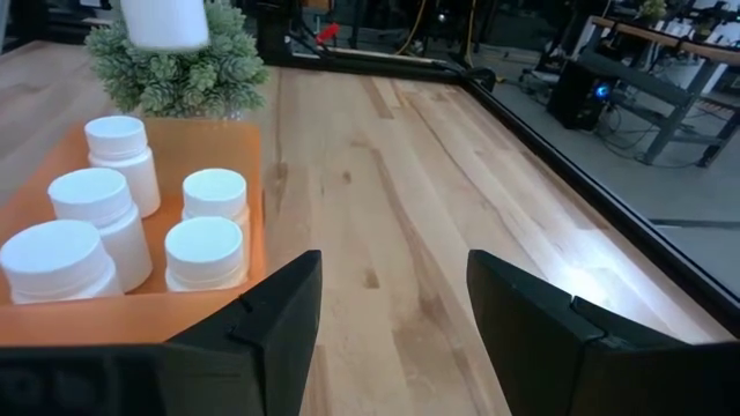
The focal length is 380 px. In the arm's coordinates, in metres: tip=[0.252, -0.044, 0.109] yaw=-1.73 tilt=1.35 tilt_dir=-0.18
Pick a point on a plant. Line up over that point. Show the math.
Plant: pixel (183, 84)
Where the gripper would land: below the image
Gap right in the image ≈ -0.164 m
Gap up in the image ≈ 0.239 m
Image right, in the arm's axes = (cos(yaw), sin(yaw)) = (cos(-1.73), sin(-1.73)) = (-0.159, -0.987)
Image up, in the arm's axes = (-sin(yaw), cos(yaw)) = (0.987, -0.159)
Move = gap right * image right + gap up * image up = -0.164 * (-0.159, -0.987) + 0.239 * (0.987, -0.159) = (0.262, 0.124) m
New position = tip + move = (0.252, -0.044) + (0.262, 0.124) = (0.514, 0.080) m
Length of the move = sqrt(0.262^2 + 0.124^2) = 0.290 m
Already lined up (within 0.02 m)? 0.290 >= 0.02, so no
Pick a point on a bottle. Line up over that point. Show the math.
Bottle: pixel (113, 133)
Where the gripper would land: below the image
Gap right in the image ≈ -0.180 m
Gap up in the image ≈ 0.158 m
Image right, in the arm's axes = (cos(yaw), sin(yaw)) = (cos(-1.73), sin(-1.73)) = (-0.159, -0.987)
Image up, in the arm's axes = (-sin(yaw), cos(yaw)) = (0.987, -0.159)
Move = gap right * image right + gap up * image up = -0.180 * (-0.159, -0.987) + 0.158 * (0.987, -0.159) = (0.185, 0.153) m
New position = tip + move = (0.252, -0.044) + (0.185, 0.153) = (0.437, 0.109) m
Length of the move = sqrt(0.185^2 + 0.153^2) = 0.240 m
Already lined up (within 0.02 m)? 0.240 >= 0.02, so no
